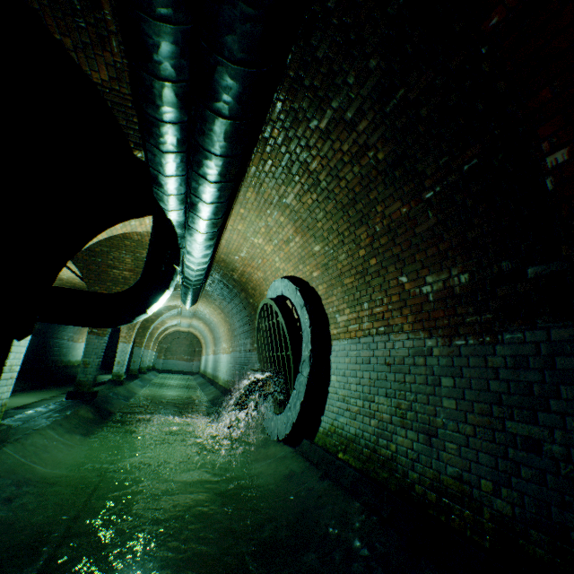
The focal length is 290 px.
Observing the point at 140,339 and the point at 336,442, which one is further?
the point at 140,339

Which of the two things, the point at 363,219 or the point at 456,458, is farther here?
the point at 363,219

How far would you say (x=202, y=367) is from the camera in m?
28.8

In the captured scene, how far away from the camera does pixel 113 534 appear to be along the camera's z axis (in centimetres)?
304

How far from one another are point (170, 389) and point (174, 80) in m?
17.9

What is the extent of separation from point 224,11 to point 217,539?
183 inches

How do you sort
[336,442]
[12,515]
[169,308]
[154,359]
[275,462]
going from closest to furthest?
[12,515] < [336,442] < [275,462] < [169,308] < [154,359]

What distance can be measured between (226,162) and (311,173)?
143 cm

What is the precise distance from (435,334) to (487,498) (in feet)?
4.31

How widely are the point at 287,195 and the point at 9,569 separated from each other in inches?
197

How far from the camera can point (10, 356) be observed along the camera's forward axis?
402 centimetres

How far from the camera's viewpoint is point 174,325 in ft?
87.0

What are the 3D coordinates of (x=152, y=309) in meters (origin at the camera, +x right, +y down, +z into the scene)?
(-2.47, 0.42, 5.24)

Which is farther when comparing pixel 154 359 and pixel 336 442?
pixel 154 359

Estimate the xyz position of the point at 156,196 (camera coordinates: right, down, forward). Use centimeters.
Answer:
(-209, -144, 459)

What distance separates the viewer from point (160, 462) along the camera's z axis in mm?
5266

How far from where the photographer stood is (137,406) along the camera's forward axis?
9883mm

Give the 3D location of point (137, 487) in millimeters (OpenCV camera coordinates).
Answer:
(-2177, 2922, 4184)

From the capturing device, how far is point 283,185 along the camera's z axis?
4.59 m

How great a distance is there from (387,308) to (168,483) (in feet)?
13.8

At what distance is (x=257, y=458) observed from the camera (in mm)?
5246

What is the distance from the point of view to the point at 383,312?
3643 millimetres

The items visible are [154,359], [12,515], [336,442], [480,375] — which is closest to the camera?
[480,375]
